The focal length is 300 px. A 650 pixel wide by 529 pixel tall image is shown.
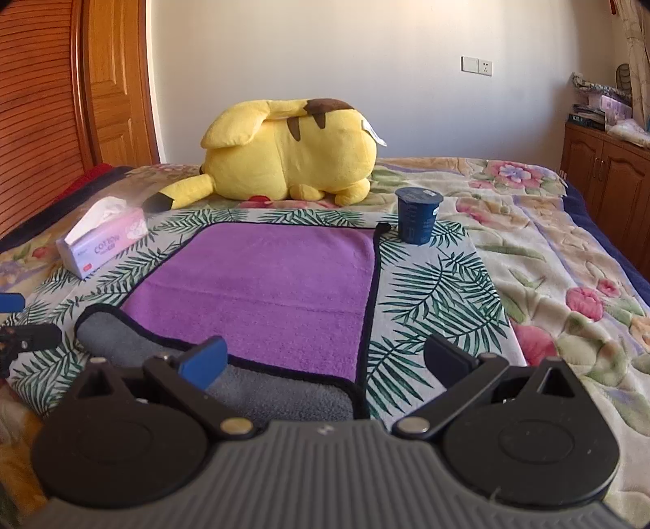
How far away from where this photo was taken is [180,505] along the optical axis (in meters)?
0.032

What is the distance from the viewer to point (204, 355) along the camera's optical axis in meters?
0.104

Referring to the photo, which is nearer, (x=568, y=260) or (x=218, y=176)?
(x=568, y=260)

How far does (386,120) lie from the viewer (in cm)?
134.8

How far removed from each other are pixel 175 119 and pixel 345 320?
1.818 m

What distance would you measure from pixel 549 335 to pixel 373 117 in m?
1.365

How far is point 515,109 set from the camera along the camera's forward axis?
3.771ft

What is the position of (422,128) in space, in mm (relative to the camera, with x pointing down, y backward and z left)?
(-687, -1331, -475)

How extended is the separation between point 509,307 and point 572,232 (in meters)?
0.346

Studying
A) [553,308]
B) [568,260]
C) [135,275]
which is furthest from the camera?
[568,260]

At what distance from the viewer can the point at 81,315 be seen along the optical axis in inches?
8.65

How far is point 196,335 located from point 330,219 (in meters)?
0.282

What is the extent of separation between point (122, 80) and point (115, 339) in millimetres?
1718

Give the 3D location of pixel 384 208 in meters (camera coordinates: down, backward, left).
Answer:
(-0.108, -0.541, -0.105)

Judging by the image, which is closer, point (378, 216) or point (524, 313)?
point (524, 313)

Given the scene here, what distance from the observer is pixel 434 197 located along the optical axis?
1.231 feet

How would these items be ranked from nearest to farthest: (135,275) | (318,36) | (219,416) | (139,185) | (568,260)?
(219,416) → (135,275) → (568,260) → (139,185) → (318,36)

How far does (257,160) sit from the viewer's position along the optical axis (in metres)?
0.551

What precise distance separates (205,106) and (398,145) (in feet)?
3.589

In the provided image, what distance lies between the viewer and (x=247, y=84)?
1349 mm

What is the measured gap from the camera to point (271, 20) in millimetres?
1132

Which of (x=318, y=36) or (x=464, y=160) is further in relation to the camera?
(x=318, y=36)

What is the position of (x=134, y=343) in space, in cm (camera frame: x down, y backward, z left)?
(6.8, -22.3, 17.2)
